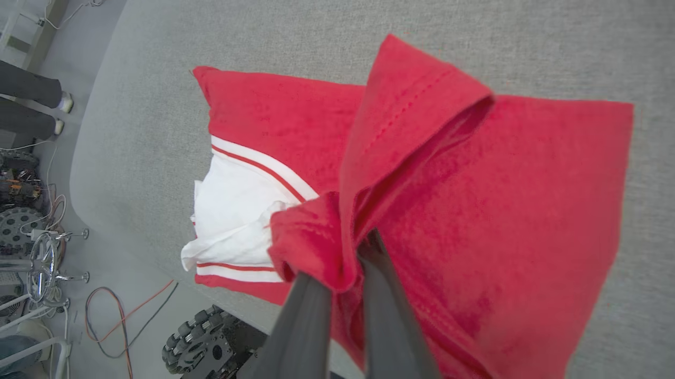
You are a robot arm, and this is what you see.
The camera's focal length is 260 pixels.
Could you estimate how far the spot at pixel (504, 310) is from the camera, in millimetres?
123
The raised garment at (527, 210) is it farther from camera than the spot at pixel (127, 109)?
No
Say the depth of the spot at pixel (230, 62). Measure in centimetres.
25.0
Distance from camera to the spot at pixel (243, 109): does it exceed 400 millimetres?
No
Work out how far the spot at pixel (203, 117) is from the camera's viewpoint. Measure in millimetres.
258
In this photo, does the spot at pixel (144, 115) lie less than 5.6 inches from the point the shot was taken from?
No
